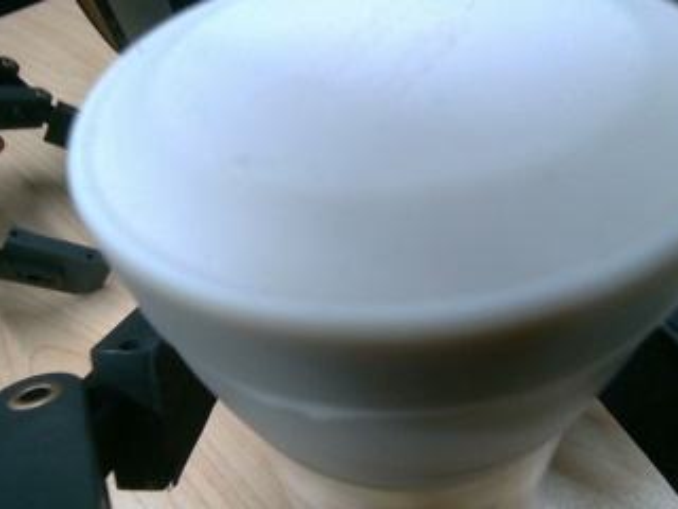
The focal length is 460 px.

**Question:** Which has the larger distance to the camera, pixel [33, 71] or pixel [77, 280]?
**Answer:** pixel [33, 71]

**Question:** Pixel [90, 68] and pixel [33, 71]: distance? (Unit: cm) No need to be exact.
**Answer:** about 5cm

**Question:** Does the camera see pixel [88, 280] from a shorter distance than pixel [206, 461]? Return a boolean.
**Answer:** false

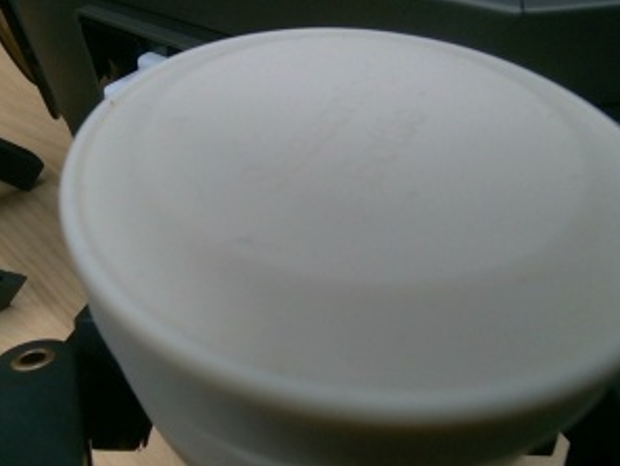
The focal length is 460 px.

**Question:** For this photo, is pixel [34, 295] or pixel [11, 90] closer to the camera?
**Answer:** pixel [34, 295]

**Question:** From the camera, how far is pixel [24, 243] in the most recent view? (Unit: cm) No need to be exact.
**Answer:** about 19cm

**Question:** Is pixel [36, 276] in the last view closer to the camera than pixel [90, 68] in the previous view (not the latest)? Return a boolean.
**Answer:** true

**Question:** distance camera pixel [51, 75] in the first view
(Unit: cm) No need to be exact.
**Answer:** about 34cm

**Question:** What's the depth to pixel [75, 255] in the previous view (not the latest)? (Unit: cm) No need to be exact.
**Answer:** about 15cm

